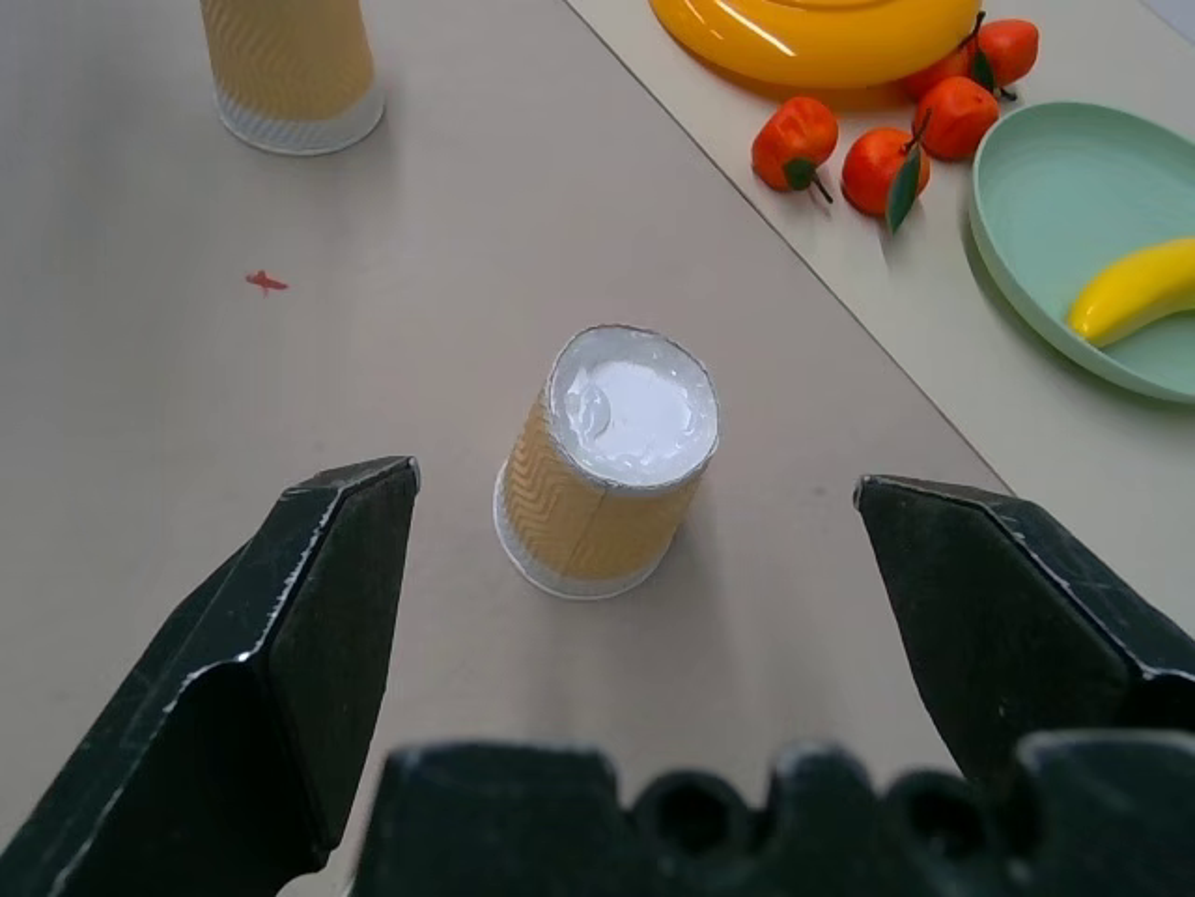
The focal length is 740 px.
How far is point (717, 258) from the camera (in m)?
0.348
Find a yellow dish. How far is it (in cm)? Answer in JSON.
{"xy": [831, 45], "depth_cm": 37.8}
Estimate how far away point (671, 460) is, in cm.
20.6
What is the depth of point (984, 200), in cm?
38.5
